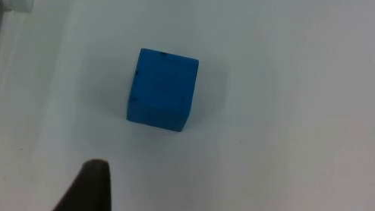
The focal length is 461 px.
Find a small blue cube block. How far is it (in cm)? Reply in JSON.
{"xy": [161, 88], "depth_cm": 37.2}
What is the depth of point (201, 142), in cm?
40.7
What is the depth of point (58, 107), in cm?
41.6
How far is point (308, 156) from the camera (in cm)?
40.6
